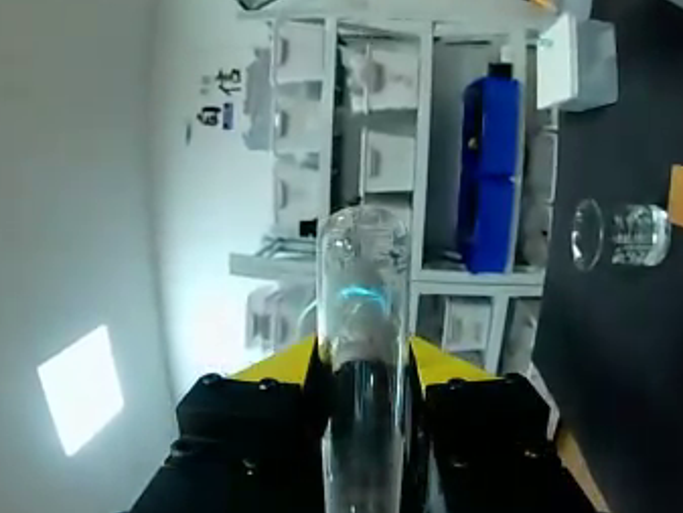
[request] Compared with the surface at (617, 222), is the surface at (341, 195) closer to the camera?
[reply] no
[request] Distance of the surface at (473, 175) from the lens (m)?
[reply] ~2.04 m
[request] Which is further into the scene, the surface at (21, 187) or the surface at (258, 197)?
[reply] the surface at (258, 197)
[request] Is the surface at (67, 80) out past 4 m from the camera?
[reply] no
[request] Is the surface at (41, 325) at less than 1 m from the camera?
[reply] no
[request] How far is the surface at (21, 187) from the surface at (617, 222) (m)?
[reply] ~2.10 m
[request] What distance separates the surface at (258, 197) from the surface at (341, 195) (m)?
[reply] ~0.53 m
